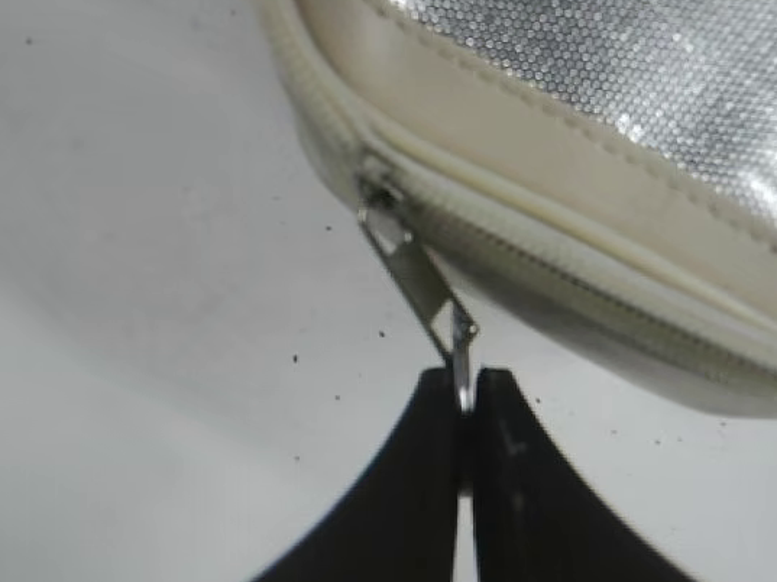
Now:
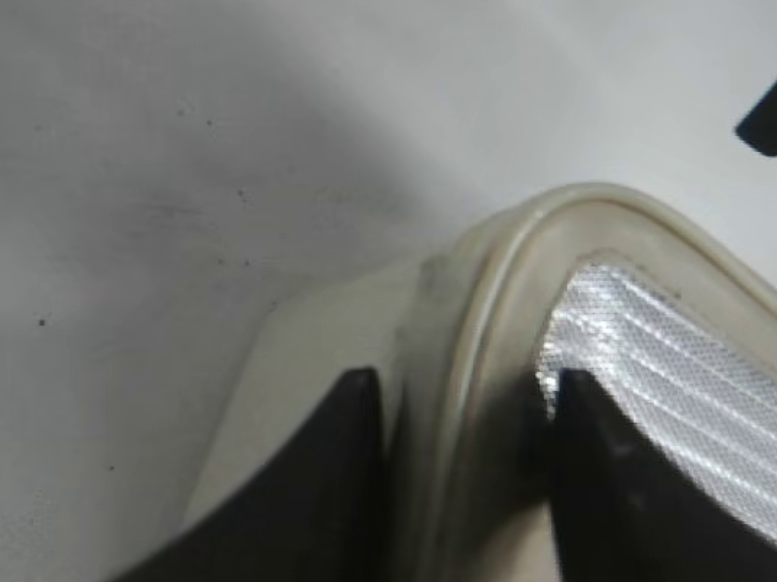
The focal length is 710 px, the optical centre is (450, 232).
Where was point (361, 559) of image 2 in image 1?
on the gripper
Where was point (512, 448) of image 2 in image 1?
moved
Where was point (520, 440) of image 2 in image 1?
moved
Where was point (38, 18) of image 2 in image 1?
out of view
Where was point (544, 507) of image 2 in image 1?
moved
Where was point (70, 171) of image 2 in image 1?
out of view
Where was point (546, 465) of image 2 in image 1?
on the gripper
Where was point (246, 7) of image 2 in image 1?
out of view
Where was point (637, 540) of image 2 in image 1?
on the gripper
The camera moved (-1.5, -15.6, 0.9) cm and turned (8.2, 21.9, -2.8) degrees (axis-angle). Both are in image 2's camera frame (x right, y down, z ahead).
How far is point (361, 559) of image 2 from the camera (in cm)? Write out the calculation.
In image 1: it moves with the camera, so can't triangulate
Depth ~ 9.8 cm
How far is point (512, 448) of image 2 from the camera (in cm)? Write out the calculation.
In image 1: it moved, so can't triangulate
Depth ~ 11.1 cm
